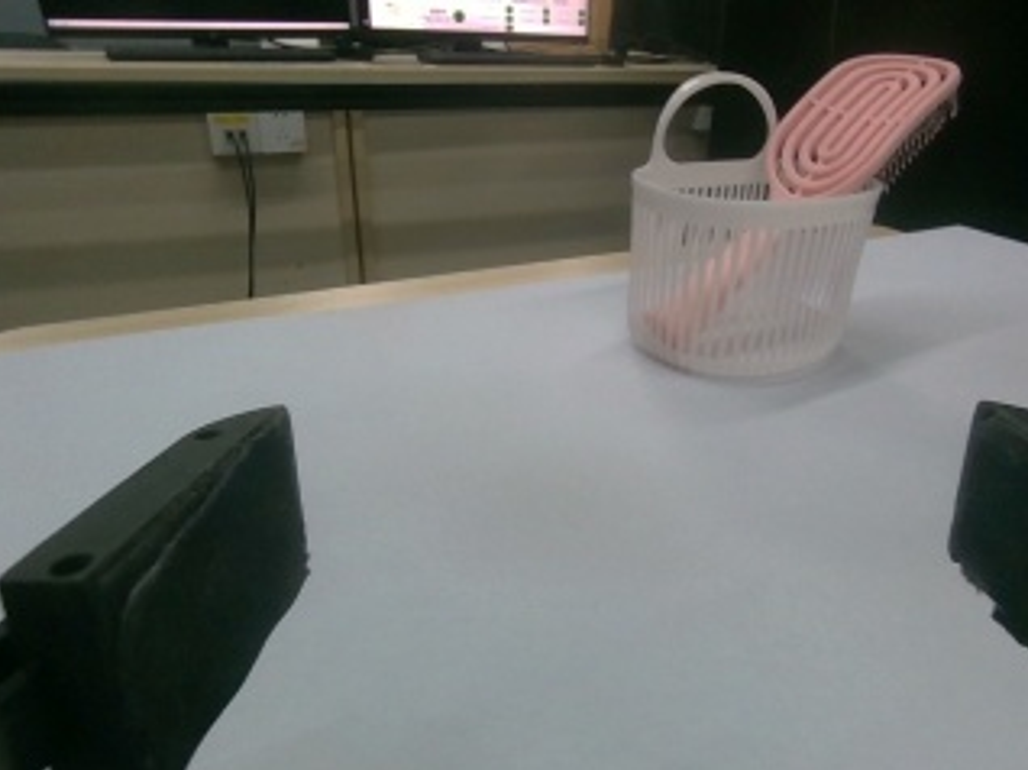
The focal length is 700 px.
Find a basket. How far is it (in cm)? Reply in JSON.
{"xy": [745, 260], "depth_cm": 32.7}
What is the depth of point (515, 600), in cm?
22.2
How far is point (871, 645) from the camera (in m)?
0.211
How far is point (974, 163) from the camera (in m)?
1.143
